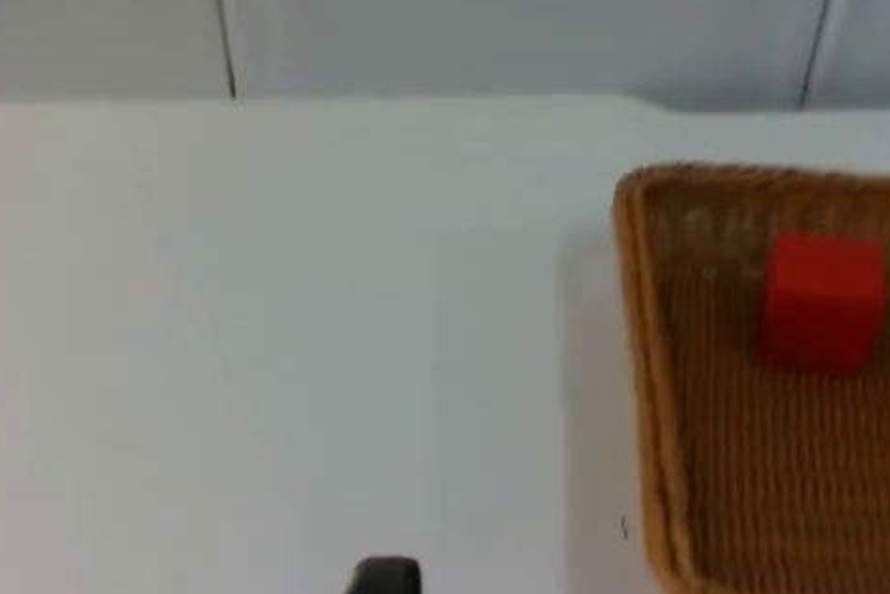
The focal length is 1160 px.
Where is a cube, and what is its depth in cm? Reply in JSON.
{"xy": [824, 300], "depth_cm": 55.9}
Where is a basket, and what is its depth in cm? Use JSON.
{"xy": [811, 486], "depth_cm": 53.7}
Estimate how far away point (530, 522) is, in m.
0.537
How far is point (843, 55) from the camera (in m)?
0.820
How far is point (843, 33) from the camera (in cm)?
80.7
